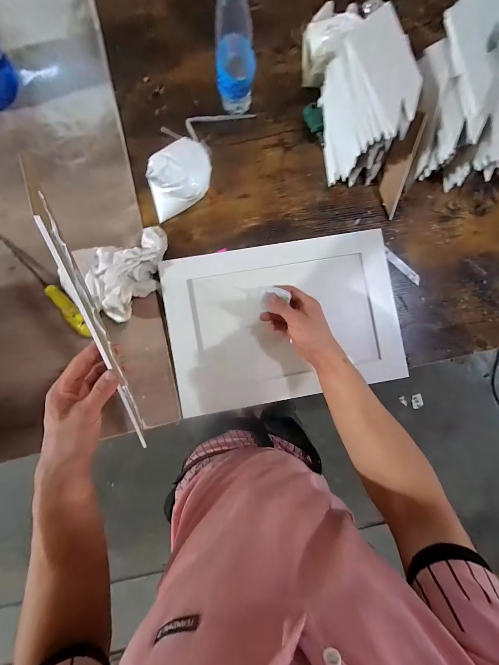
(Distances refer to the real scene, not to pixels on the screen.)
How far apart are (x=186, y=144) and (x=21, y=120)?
13.52 inches

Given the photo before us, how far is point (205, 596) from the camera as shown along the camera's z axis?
216 mm

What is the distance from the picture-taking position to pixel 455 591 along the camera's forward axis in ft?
0.77

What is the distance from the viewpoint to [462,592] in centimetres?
23.5

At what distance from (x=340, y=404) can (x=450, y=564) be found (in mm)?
194

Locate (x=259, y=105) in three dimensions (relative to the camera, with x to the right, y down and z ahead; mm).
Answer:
(21, -457, 533)

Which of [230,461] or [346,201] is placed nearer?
[230,461]

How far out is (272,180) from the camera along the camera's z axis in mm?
523

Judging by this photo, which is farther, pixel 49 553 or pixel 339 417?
pixel 339 417

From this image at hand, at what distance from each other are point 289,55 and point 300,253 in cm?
40.3

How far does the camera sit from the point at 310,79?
520mm

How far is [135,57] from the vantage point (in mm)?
527

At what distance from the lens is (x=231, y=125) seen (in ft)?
1.74

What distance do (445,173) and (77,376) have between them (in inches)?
28.76

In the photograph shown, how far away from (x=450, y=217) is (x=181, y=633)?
0.73 meters

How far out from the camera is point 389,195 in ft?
1.70

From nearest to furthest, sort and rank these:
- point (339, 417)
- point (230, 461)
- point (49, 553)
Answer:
point (49, 553) < point (339, 417) < point (230, 461)

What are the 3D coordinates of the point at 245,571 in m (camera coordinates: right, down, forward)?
(-0.003, 0.210, 0.232)

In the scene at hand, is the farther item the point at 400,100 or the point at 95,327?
the point at 400,100

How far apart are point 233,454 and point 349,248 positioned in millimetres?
444

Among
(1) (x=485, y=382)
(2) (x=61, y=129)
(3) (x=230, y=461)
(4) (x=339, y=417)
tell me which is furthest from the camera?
(1) (x=485, y=382)

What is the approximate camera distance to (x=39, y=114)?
52.0cm

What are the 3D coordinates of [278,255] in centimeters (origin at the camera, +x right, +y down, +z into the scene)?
(5.7, -14.9, 51.2)
